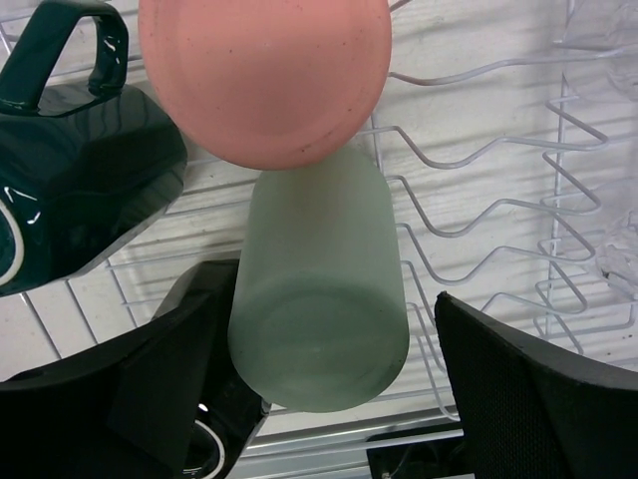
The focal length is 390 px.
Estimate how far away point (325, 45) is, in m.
0.09
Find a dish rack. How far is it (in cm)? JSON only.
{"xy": [488, 235], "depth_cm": 28.0}
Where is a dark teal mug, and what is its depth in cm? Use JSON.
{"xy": [94, 155], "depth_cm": 15.4}
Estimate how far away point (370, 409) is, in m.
0.34
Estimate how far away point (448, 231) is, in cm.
27.8
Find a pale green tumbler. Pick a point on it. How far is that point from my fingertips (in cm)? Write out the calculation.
Where the fingertips would meet: pixel (323, 293), depth ≈ 14.9 cm
Pale green tumbler: pixel (320, 336), depth ≈ 12.2 cm
Forward = object depth − fingertip depth = 12.2 − 14.9 = -2.7 cm
Right of the fingertips ≈ -0.1 cm
Down from the fingertips ≈ 1.0 cm
Distance = √(forward² + right² + down²) = √((-2.7)² + (-0.1)² + 1.0²) = 2.9 cm
